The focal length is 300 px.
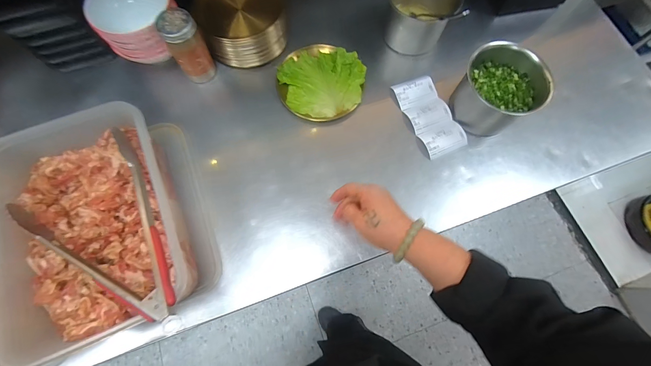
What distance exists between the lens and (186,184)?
1.638ft

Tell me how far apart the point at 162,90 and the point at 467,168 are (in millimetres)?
593

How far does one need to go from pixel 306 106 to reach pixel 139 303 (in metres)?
0.393

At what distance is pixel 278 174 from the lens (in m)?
0.512

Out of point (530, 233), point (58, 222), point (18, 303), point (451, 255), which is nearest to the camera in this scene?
point (451, 255)

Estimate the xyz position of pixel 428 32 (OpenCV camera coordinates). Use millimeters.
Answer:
(197, -286, 564)

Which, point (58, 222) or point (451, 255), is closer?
point (451, 255)

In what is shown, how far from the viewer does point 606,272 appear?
4.091ft

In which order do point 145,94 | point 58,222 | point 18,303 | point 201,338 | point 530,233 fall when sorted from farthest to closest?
point 530,233 > point 201,338 > point 145,94 > point 58,222 > point 18,303

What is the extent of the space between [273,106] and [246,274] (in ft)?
0.991

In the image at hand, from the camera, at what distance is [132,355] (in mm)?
1123

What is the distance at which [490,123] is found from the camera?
52.6 centimetres

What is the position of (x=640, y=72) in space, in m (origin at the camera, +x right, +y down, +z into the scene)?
(0.637, -0.223, 0.600)

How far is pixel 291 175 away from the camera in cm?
51.2

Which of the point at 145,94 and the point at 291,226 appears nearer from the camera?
the point at 291,226

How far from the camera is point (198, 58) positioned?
0.519 metres

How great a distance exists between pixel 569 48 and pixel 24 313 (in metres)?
1.013

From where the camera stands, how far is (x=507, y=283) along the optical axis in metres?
0.298

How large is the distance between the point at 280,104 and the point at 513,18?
552 millimetres

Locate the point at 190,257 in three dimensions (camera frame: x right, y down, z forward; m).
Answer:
(-0.201, 0.111, 0.441)

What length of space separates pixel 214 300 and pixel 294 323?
2.731 ft

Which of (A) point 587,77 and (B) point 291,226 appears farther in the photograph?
(A) point 587,77

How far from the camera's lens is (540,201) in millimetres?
1349
